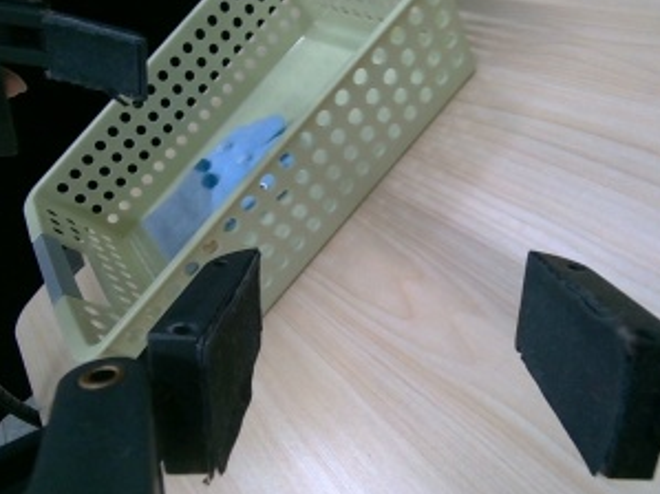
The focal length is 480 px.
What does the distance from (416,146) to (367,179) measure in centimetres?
4.0

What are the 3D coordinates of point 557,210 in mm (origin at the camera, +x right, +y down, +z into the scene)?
(115, -18, 238)

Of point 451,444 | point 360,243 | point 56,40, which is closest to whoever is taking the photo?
point 56,40

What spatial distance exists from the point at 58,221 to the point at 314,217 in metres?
0.216

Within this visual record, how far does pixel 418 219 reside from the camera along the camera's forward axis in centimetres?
28.1

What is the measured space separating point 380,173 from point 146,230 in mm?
230

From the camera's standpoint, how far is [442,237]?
0.875 ft

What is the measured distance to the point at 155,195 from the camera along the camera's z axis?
0.431 m

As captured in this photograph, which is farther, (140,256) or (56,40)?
(140,256)

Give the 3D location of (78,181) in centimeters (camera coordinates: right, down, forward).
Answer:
(-20.2, -5.2, 39.0)

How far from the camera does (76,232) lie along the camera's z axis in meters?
0.381

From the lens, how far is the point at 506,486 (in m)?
0.195

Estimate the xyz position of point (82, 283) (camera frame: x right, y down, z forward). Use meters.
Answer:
(-0.225, 0.033, 0.443)

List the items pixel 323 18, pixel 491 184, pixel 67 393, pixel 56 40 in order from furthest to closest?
pixel 323 18, pixel 491 184, pixel 56 40, pixel 67 393

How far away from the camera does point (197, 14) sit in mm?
384

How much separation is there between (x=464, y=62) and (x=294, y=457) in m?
0.254

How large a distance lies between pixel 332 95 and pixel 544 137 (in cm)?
12.0

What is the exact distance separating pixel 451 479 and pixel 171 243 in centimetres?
27.1

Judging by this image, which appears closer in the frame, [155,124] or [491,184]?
[491,184]

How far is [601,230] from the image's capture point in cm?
22.2

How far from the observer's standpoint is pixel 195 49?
1.296 ft

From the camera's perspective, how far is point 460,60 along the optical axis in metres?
0.297
